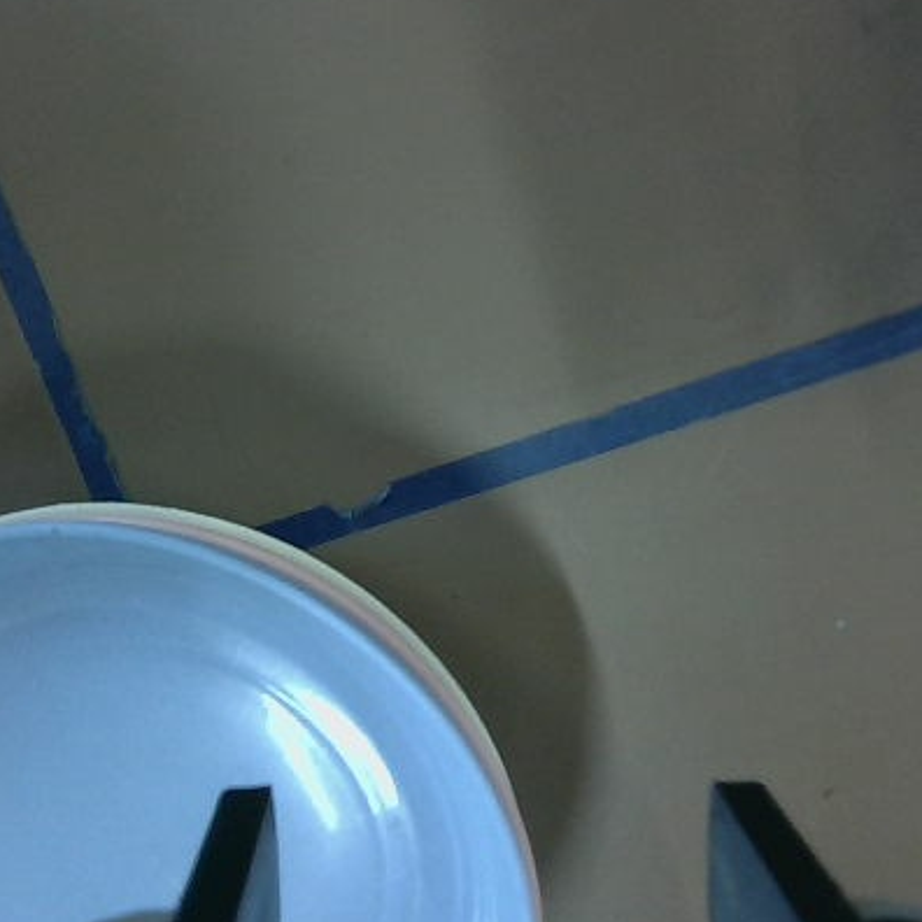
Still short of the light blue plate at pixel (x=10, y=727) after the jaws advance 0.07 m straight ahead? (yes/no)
yes
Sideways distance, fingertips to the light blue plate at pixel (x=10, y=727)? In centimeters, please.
left by 11.9 cm
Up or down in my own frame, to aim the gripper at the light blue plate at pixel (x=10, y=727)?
down
